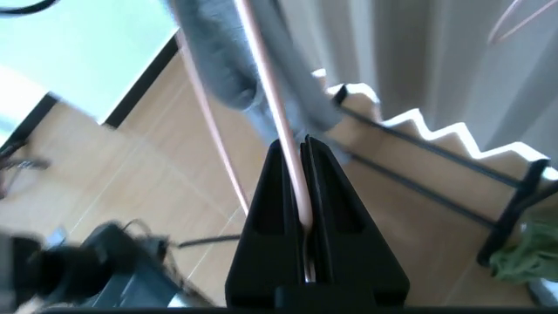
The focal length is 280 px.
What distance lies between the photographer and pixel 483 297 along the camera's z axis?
851 mm

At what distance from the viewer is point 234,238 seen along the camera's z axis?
4.170 ft
